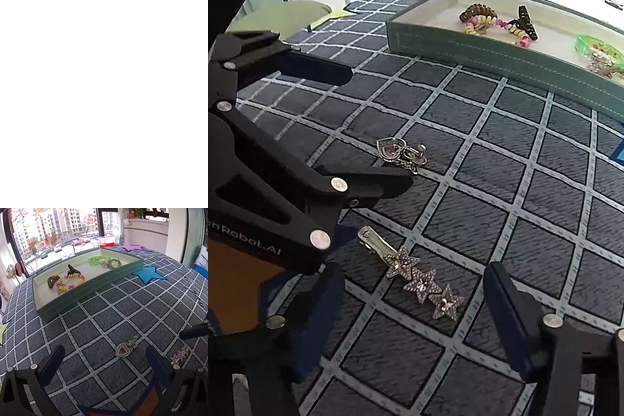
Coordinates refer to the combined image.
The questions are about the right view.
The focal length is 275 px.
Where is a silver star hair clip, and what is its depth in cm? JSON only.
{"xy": [420, 281], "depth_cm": 12.1}
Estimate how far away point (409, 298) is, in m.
0.12
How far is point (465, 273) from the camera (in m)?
0.13
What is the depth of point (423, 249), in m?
0.14
